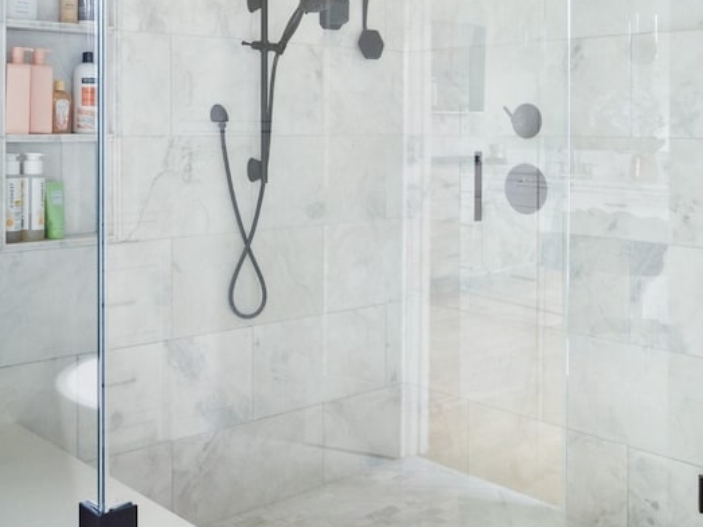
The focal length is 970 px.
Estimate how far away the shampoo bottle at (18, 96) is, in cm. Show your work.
Edge pixels: (18, 47), (18, 134)
Physical size ≈ 13.8 cm
Apparent size = 134 - 47 = 87 px
Depth = focal length × physical size / apparent size = 970 × 13.8 / 87 = 153.9 cm
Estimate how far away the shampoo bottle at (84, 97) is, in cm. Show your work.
Edge pixels: (84, 51), (84, 134)
Physical size ≈ 11.1 cm
Apparent size = 134 - 51 = 83 px
Depth = focal length × physical size / apparent size = 970 × 11.1 / 83 = 129.7 cm
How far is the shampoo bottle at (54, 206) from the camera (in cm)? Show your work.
Edge pixels: (55, 180), (54, 240)
Physical size ≈ 9.0 cm
Apparent size = √((55 - 54)² + (240 - 180)²) = 60 px
Depth = focal length × physical size / apparent size = 970 × 9.0 / 60 = 145.5 cm
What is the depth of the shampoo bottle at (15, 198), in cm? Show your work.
Edge pixels: (14, 153), (14, 242)
Physical size ≈ 14.4 cm
Apparent size = 242 - 153 = 89 px
Depth = focal length × physical size / apparent size = 970 × 14.4 / 89 = 156.9 cm
